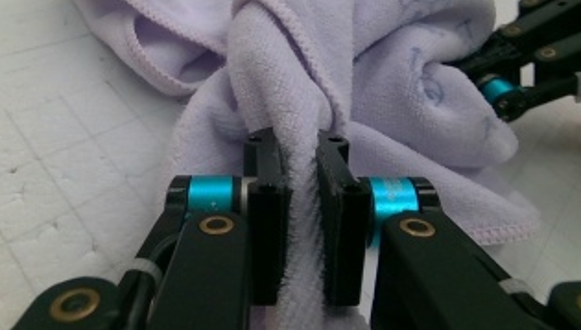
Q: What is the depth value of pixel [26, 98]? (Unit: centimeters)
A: 14.2 centimeters
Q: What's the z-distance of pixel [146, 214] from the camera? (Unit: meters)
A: 0.130 meters
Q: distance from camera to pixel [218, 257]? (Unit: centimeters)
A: 6.3 centimeters
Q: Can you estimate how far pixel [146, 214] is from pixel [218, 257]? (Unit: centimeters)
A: 7.6 centimeters
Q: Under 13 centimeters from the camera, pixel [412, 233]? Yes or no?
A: yes
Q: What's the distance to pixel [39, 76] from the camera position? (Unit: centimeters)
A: 15.0 centimeters
